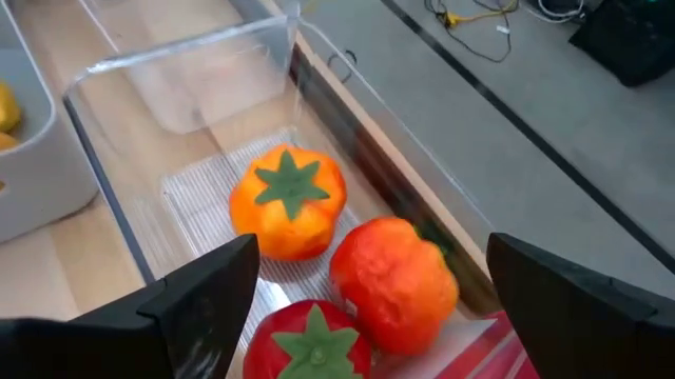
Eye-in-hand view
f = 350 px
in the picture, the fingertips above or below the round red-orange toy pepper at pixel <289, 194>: below
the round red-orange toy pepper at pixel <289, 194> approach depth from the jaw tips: 4.0 in
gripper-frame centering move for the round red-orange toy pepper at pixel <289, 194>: 1.7 in left, then 0.8 in down
